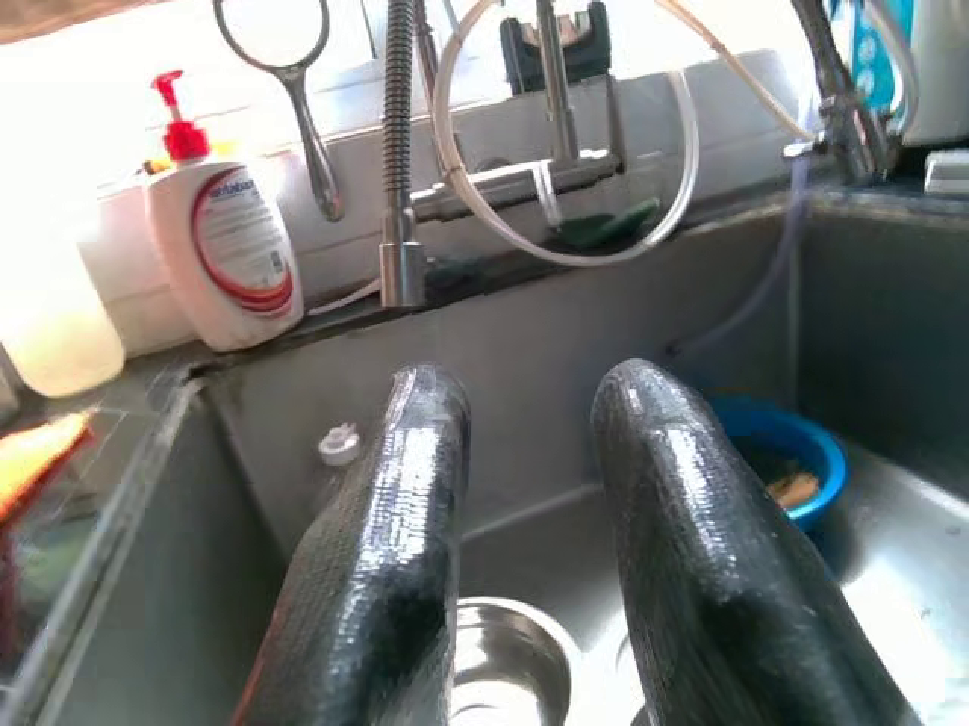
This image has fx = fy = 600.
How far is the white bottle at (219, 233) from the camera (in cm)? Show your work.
Actual size ≈ 18.4 cm
Edges: (161, 76), (259, 342)
Size in pixels = √((259 - 161)² + (342 - 76)²) = 283 px
Depth = focal length × actual size / size in pixels = 600 × 18.4 / 283 = 39.0 cm
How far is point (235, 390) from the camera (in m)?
0.43
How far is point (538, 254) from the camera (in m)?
0.46
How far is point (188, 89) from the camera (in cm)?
46.0
